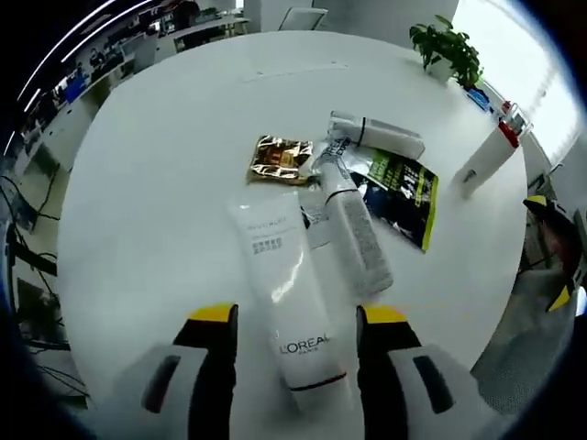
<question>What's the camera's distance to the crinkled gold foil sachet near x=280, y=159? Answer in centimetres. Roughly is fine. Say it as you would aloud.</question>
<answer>twenty centimetres</answer>
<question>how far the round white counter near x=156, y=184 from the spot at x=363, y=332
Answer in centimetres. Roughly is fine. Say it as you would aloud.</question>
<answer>twenty-four centimetres</answer>
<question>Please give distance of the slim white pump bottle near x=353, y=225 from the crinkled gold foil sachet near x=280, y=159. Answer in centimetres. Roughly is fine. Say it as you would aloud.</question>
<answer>eleven centimetres</answer>
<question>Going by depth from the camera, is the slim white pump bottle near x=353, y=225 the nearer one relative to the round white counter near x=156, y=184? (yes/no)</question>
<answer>yes</answer>
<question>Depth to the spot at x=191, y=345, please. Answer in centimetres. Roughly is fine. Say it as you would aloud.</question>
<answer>six centimetres</answer>
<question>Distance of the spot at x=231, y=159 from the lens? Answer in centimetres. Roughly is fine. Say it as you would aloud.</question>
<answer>twenty centimetres</answer>
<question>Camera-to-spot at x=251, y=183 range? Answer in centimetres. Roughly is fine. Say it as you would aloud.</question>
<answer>nineteen centimetres</answer>
